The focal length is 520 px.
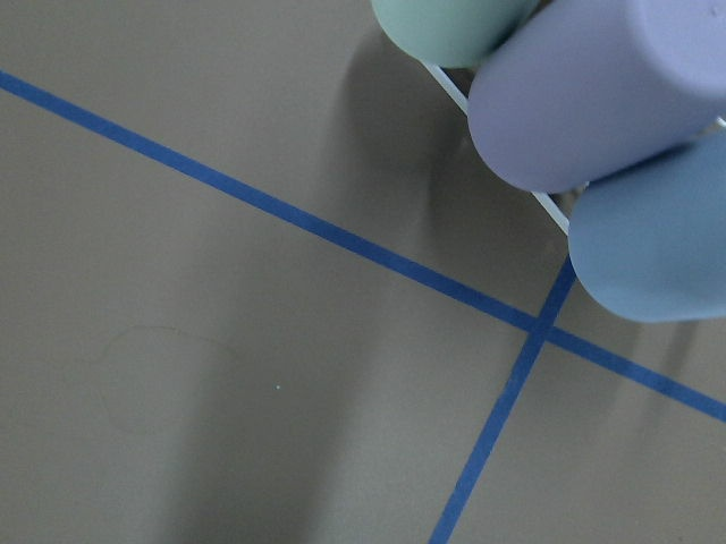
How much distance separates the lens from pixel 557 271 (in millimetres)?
305

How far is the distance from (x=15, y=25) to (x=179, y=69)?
10.6 centimetres

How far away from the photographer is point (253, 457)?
12.25 inches

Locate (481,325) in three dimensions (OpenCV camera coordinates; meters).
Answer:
(0.069, 0.033, 0.306)

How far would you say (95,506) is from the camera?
0.31m

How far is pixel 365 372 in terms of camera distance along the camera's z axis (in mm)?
309

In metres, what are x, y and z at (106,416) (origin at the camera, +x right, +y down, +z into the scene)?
(-0.155, 0.088, 0.314)

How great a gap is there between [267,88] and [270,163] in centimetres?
4.4

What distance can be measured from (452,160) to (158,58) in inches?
7.30

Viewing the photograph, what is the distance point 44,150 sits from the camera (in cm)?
31.5

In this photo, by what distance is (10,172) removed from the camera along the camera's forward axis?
1.035 feet

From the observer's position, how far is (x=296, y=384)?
0.31 metres

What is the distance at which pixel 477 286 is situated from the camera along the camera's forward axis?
1.005ft

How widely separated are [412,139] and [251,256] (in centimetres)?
11.7

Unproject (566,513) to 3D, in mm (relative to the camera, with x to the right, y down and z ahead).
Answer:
(119, 142, 305)

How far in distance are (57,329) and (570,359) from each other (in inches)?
12.02

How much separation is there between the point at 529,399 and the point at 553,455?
35mm

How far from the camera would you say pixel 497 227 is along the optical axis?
0.31 meters
